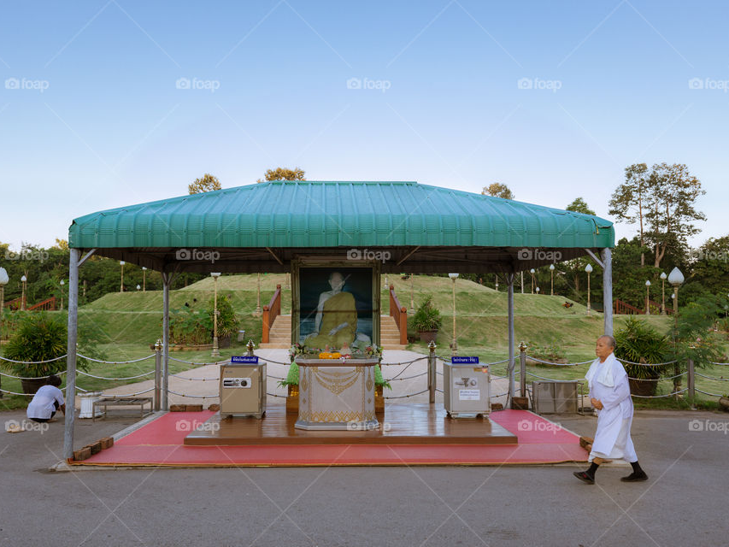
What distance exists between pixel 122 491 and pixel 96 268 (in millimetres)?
63077

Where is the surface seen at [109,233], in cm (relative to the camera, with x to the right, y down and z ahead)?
(-389, -61, 837)

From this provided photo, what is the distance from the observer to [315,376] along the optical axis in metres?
9.33

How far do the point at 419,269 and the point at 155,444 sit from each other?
7662mm

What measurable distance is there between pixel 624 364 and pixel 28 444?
12807 mm

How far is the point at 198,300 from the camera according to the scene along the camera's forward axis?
39926 mm

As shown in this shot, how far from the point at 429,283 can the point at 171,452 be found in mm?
43163

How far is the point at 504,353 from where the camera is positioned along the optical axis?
26.2m

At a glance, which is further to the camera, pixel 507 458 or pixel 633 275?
pixel 633 275

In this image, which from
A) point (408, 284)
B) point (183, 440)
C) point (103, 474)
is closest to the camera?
point (103, 474)

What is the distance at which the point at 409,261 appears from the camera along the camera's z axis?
1417cm

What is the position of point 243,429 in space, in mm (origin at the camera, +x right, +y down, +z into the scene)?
(-2092, 2688, 9502)

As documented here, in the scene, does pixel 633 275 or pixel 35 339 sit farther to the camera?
pixel 633 275

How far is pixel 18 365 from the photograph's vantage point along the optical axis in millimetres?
13460

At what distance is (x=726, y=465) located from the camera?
8.04 metres

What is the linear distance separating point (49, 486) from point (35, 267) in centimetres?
6852

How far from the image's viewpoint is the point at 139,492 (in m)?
6.59

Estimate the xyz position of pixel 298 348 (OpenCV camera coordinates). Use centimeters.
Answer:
(-142, 161, 1189)

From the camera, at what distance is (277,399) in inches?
556

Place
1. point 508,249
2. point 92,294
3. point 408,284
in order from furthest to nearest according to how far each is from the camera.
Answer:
point 92,294
point 408,284
point 508,249

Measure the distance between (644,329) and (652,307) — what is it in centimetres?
4041

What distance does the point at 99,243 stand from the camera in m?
8.36

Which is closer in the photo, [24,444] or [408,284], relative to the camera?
[24,444]
